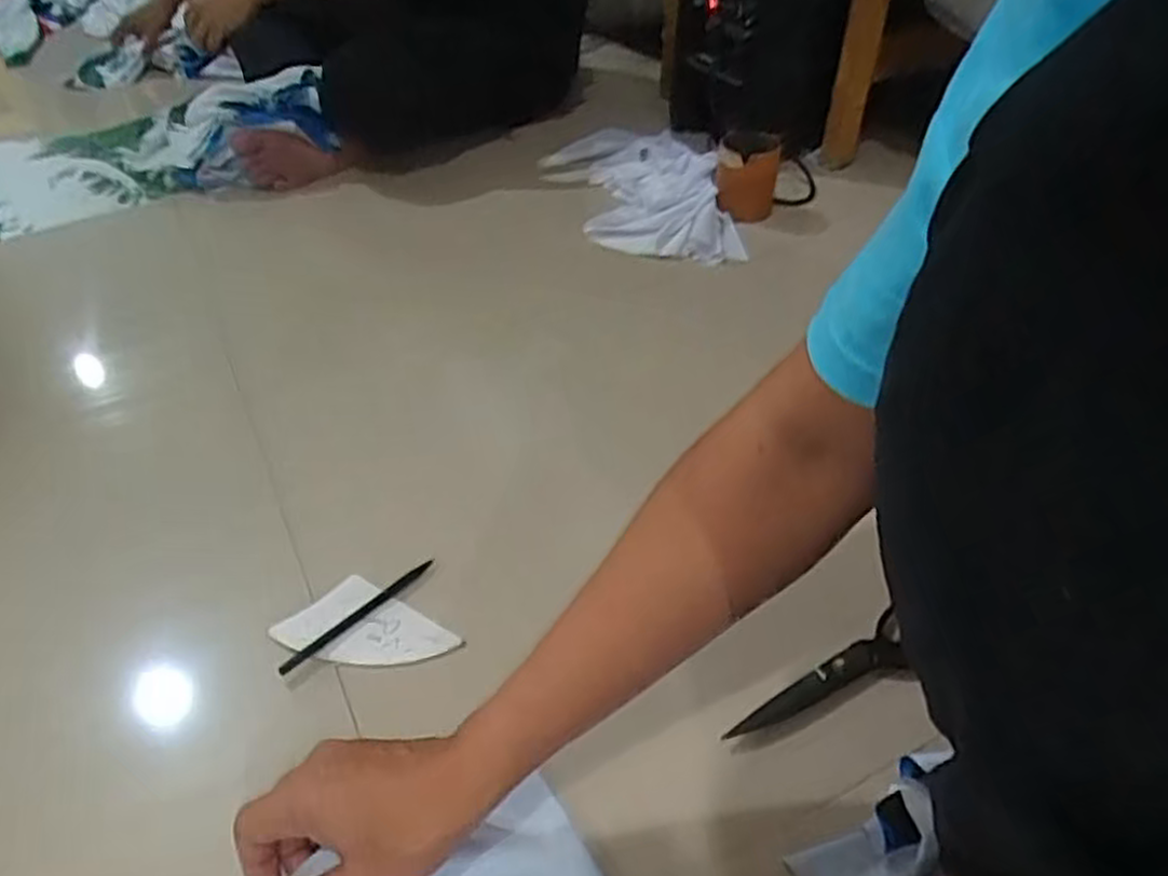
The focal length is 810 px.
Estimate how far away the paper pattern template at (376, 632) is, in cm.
60.9
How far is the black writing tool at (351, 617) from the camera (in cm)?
62.0
